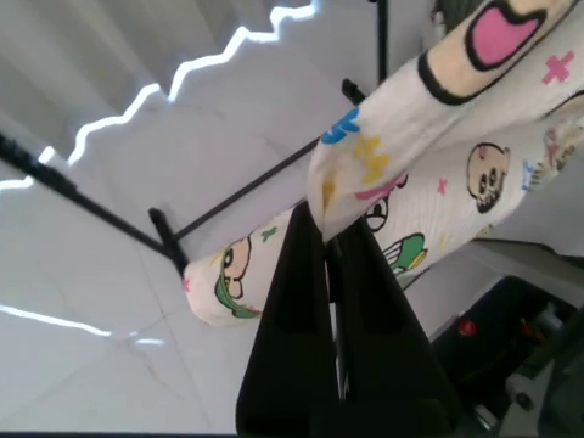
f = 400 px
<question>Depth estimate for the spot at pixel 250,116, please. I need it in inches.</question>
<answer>Approximately 50.3 inches.</answer>
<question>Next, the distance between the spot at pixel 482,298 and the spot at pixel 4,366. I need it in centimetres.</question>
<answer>Approximately 125.5 centimetres.</answer>
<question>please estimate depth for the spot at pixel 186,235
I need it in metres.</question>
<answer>Approximately 1.158 metres.</answer>
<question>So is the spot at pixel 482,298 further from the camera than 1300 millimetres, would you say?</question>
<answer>No.</answer>
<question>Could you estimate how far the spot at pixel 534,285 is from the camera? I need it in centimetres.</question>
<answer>Approximately 70.6 centimetres.</answer>
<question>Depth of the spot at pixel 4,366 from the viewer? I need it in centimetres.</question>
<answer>Approximately 109.9 centimetres.</answer>
